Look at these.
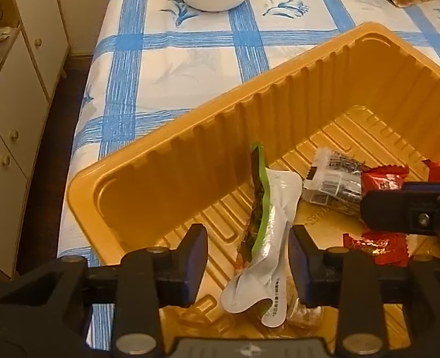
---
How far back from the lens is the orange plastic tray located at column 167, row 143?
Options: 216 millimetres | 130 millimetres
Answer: 216 millimetres
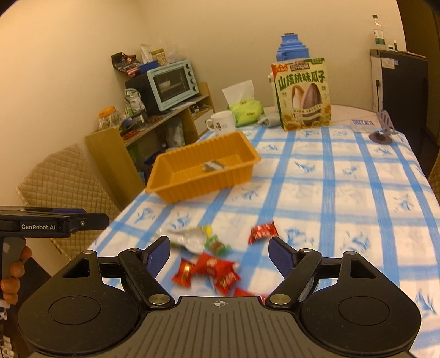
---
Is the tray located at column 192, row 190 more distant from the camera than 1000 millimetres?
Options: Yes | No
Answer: No
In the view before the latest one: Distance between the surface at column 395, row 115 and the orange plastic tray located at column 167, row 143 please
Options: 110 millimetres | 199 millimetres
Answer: 199 millimetres
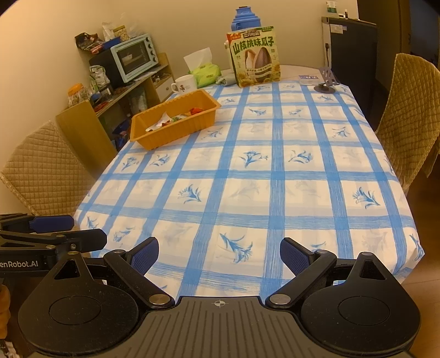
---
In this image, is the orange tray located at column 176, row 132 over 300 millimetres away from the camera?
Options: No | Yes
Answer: Yes
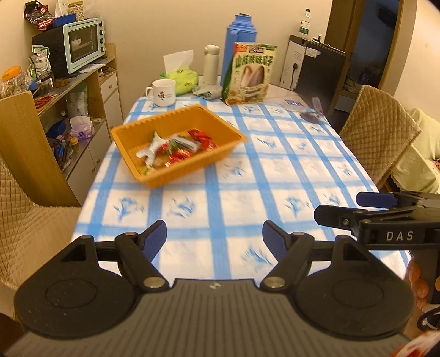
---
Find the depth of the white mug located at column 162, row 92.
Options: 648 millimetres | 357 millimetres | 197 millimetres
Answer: 648 millimetres
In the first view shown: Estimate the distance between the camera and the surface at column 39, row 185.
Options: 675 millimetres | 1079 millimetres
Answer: 1079 millimetres
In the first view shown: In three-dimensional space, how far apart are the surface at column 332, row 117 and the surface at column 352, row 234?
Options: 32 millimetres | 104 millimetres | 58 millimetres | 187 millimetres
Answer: 104 millimetres
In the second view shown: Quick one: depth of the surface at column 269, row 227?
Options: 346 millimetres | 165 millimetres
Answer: 346 millimetres
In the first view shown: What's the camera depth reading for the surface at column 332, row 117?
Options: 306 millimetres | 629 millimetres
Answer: 306 millimetres
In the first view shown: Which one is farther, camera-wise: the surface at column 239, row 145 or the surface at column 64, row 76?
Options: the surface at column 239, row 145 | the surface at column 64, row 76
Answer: the surface at column 64, row 76
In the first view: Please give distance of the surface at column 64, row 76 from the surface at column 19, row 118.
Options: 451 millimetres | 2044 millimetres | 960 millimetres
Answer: 451 millimetres
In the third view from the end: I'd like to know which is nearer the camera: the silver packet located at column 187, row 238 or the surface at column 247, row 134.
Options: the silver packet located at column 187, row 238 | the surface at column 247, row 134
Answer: the silver packet located at column 187, row 238
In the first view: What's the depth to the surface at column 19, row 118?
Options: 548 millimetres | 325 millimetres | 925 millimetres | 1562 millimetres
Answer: 925 millimetres
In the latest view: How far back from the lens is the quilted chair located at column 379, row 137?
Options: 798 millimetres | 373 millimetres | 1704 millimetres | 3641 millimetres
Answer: 798 millimetres
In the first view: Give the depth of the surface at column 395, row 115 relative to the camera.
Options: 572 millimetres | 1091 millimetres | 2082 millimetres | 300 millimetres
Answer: 300 millimetres
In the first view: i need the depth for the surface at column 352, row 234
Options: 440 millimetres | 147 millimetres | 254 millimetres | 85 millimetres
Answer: 254 millimetres
